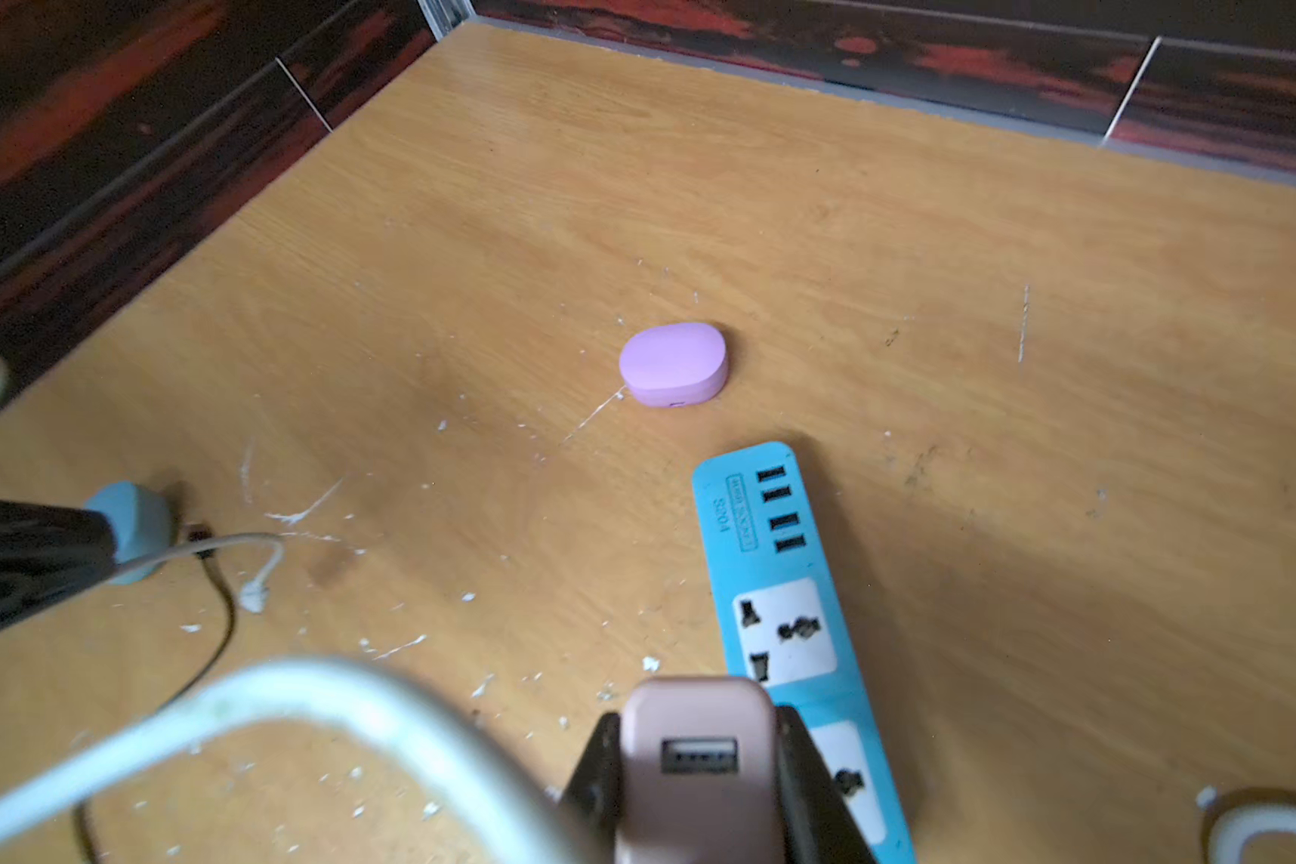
Could you tell me the width of the lilac oval case near x=676, y=356, in cm? -> 5.9 cm
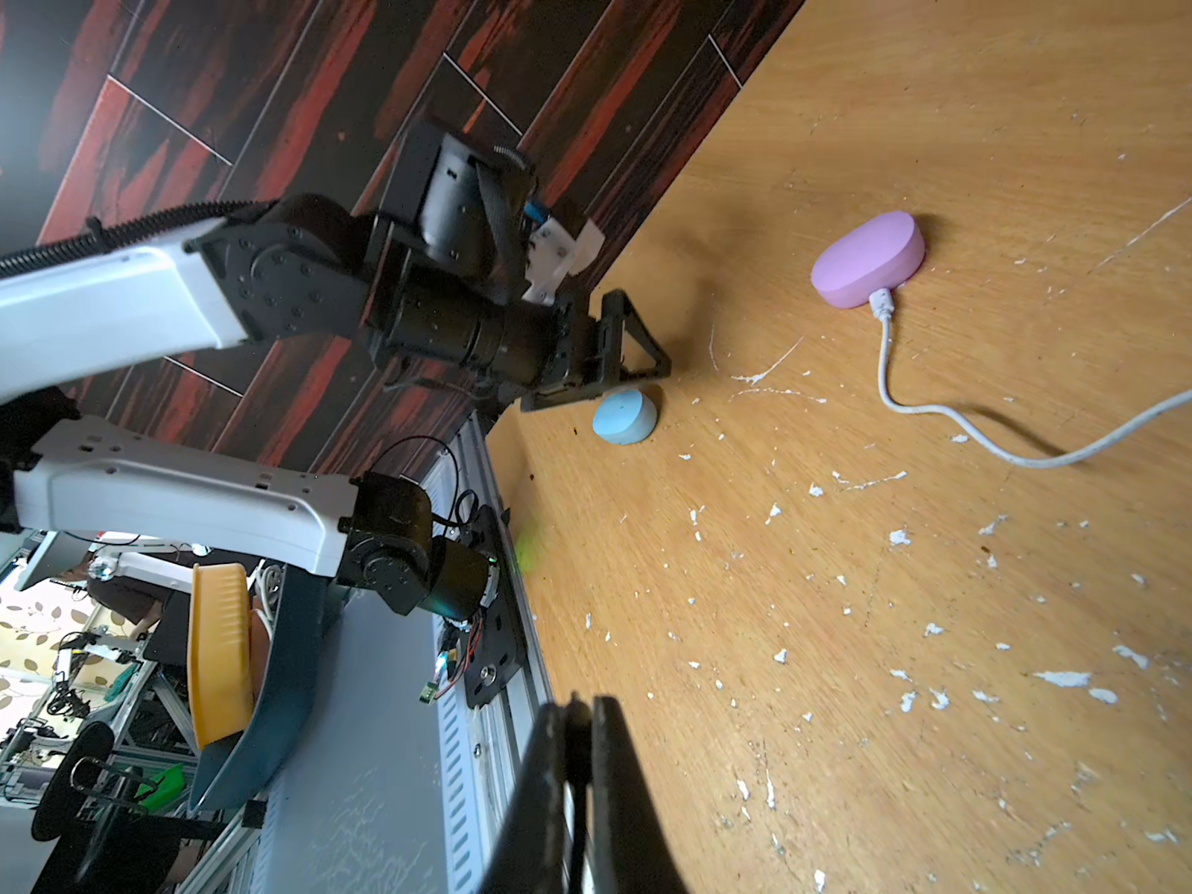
Could you tell me the width of the pink case near x=874, y=258, in cm? -> 4.0 cm
